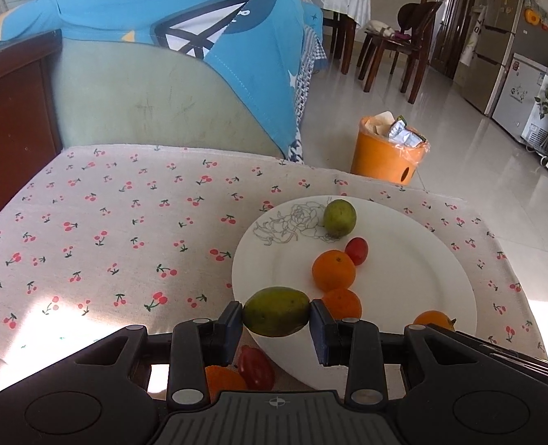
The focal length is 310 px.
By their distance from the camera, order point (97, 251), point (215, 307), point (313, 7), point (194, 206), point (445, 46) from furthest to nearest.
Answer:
point (445, 46), point (313, 7), point (194, 206), point (97, 251), point (215, 307)

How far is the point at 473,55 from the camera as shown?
7.911ft

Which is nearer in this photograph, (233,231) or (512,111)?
(233,231)

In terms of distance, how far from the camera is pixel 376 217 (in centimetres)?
29.0

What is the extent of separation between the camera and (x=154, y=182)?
0.310 meters

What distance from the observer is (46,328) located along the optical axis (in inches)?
6.54

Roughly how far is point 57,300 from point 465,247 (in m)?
0.389

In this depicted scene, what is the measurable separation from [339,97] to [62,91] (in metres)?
1.637

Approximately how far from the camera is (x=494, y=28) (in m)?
1.939

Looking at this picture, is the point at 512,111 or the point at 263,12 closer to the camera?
the point at 263,12

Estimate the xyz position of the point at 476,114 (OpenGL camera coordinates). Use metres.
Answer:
(1.848, 1.017, -2.250)

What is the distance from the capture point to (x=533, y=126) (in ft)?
5.598

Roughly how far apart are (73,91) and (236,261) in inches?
12.28

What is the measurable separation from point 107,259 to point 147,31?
0.235m

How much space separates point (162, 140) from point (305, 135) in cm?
90.8

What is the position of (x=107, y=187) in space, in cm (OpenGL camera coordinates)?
(-17.9, 3.9, -29.4)

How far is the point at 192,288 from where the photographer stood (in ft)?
0.717

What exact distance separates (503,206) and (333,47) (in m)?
2.458

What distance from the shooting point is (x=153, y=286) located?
8.42 inches

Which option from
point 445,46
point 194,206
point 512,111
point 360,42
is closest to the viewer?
point 194,206

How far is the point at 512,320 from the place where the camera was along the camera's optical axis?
0.216 meters

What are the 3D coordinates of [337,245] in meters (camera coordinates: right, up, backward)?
(0.055, -0.020, -0.264)
